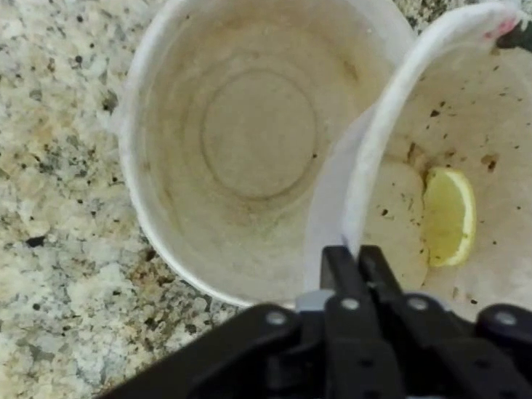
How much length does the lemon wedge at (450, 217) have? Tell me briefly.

Around 44 mm long.

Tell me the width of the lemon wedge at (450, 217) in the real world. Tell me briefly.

Maybe 23 mm.

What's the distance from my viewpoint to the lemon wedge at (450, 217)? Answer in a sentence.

It's about 238 mm away.

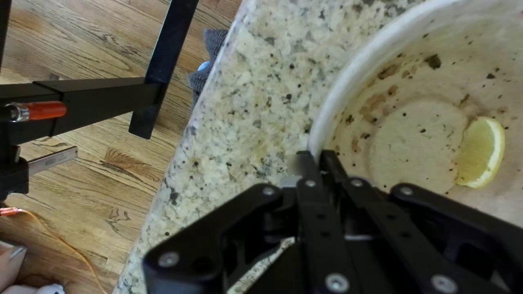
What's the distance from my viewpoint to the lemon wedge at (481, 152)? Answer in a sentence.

It's about 206 mm away.

